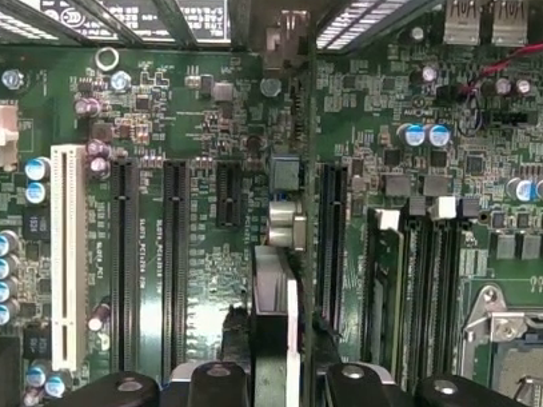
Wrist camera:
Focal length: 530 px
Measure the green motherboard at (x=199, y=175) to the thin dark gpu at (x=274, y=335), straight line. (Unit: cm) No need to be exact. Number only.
9

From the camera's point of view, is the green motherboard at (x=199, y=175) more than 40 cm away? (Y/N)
N.

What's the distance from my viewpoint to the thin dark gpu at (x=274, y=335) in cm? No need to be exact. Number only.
14

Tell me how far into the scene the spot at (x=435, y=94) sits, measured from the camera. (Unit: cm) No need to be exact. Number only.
21

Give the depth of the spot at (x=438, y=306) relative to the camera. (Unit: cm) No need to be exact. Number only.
22

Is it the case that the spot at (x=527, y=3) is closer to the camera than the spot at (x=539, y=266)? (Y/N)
Y.

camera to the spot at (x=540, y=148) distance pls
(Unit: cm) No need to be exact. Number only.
21

